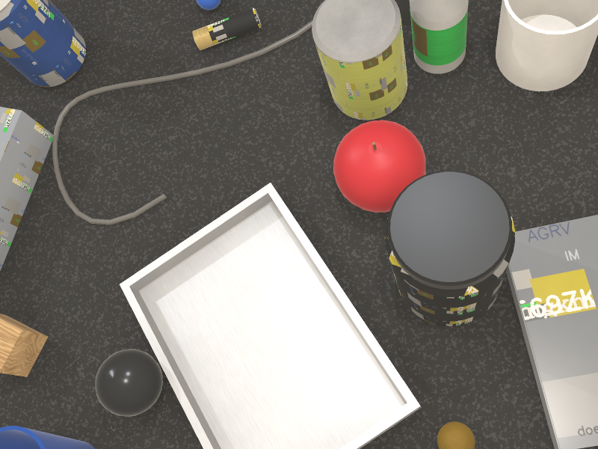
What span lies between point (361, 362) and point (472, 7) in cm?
36.2

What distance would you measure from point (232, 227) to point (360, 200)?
0.135 meters

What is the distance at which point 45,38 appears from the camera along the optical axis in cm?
64.9

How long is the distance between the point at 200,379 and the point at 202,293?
78 millimetres

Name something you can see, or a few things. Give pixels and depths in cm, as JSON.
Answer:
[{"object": "ball", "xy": [128, 382], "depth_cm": 53.1}, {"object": "jar", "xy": [449, 246], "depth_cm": 41.9}]

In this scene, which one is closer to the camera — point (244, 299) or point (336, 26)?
point (336, 26)

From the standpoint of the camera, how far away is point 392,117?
0.615 meters

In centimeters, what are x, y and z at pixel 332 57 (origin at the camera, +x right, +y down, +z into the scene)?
(2.7, -13.7, 52.6)

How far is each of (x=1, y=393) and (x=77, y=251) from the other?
0.150 metres

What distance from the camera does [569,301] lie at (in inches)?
20.02

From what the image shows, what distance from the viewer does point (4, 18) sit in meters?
0.603

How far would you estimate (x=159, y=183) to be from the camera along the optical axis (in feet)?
2.121

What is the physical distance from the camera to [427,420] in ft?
1.716

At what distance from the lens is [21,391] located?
0.608 meters

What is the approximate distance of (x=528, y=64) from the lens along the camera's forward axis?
55.8 cm

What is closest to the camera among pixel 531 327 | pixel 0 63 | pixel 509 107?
pixel 531 327

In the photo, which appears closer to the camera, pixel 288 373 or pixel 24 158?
pixel 288 373

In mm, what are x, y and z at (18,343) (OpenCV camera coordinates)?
(-254, 108, 582)
